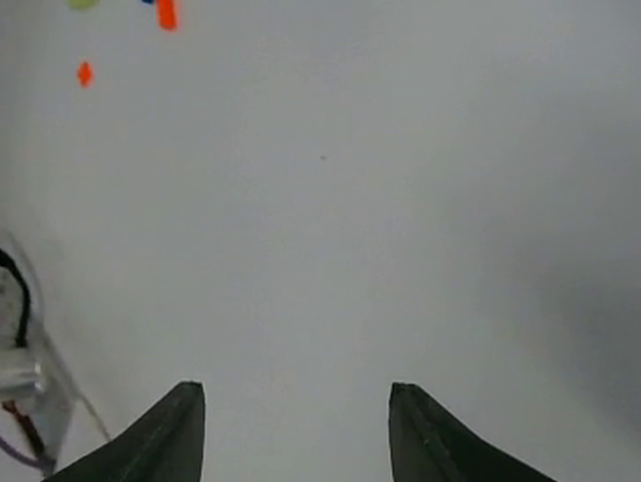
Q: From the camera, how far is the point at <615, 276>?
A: 28.1 cm
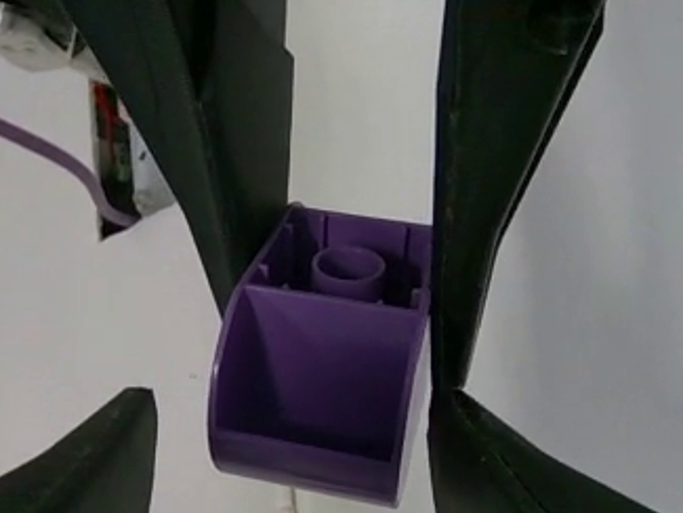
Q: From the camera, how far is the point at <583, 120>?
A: 36.8 cm
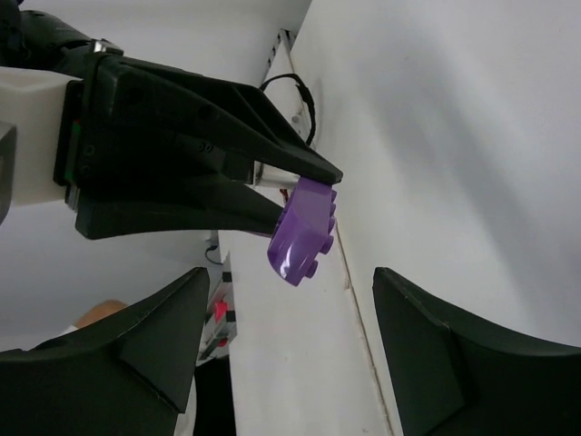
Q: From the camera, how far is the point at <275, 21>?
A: 72.7 cm
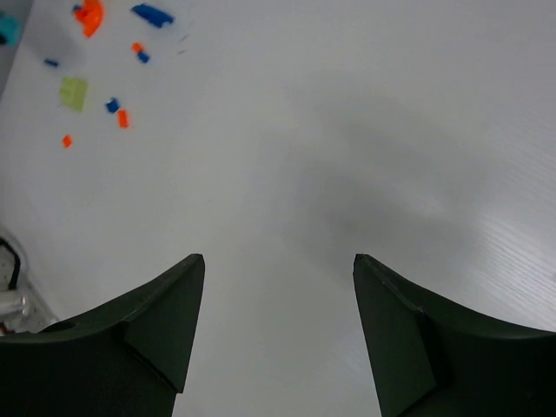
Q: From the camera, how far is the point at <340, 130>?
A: 34.5 cm
